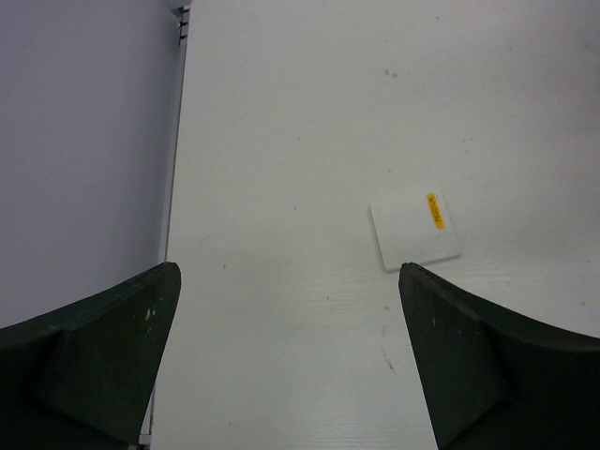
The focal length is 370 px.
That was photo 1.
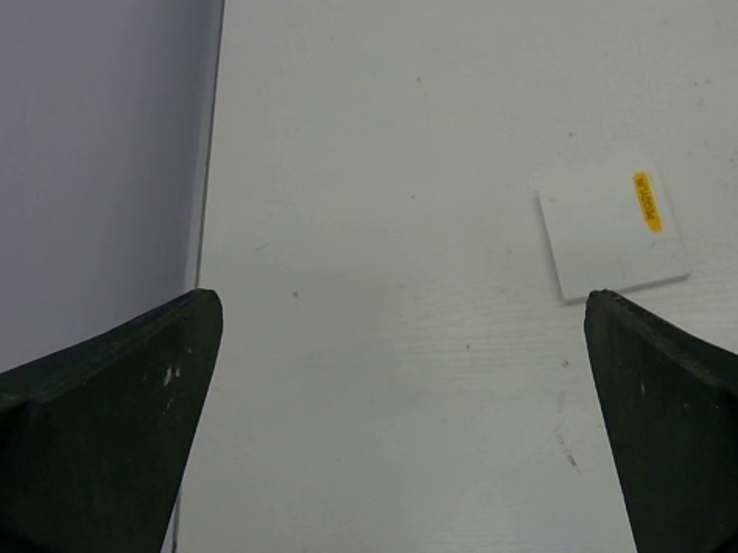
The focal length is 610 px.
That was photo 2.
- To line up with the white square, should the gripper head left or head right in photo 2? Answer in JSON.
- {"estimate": "right"}
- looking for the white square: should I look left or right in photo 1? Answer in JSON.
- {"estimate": "right"}
